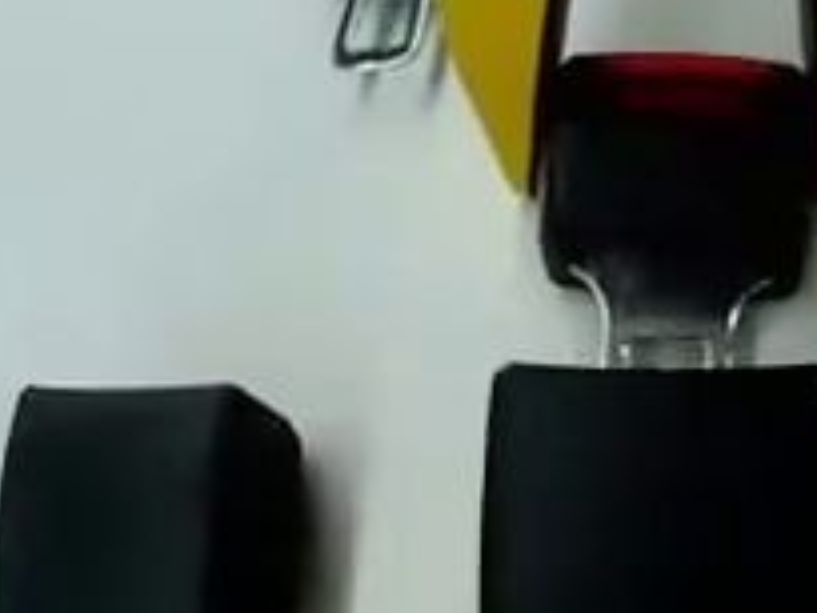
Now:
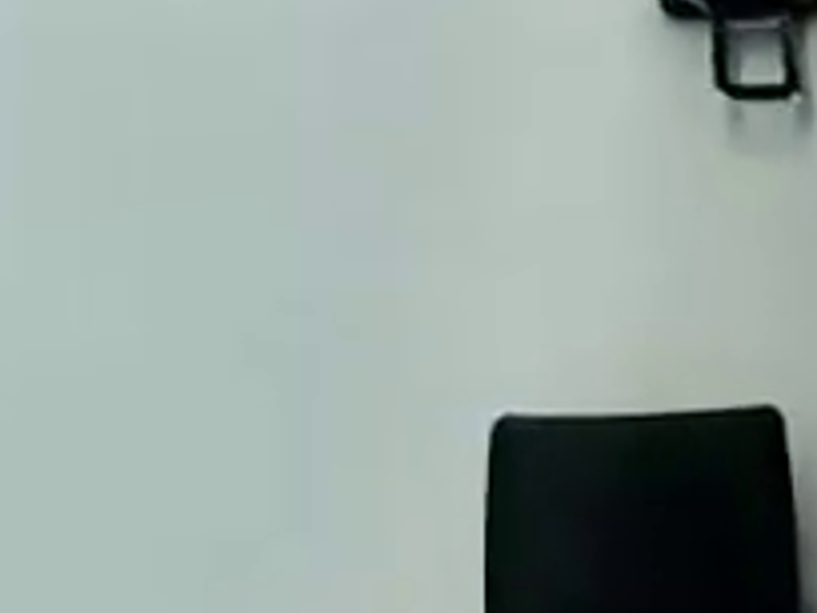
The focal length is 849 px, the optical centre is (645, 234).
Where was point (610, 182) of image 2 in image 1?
[246, 139]
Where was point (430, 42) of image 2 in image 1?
[137, 14]
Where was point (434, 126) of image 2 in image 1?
[117, 93]
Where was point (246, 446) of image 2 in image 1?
out of view
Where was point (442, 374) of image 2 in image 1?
[70, 327]
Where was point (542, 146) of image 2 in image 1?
[198, 107]
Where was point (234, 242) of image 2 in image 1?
out of view
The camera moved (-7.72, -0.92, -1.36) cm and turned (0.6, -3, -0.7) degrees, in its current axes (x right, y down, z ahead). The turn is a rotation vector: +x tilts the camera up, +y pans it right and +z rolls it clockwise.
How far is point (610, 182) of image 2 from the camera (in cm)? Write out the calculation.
Match in image 1: (246, 139)
Lens distortion: too large to triangulate
Estimated depth ~ 20.6 cm
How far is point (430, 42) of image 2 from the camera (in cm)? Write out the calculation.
Match in image 1: (137, 14)
Lens distortion: too large to triangulate
Estimated depth ~ 23.7 cm
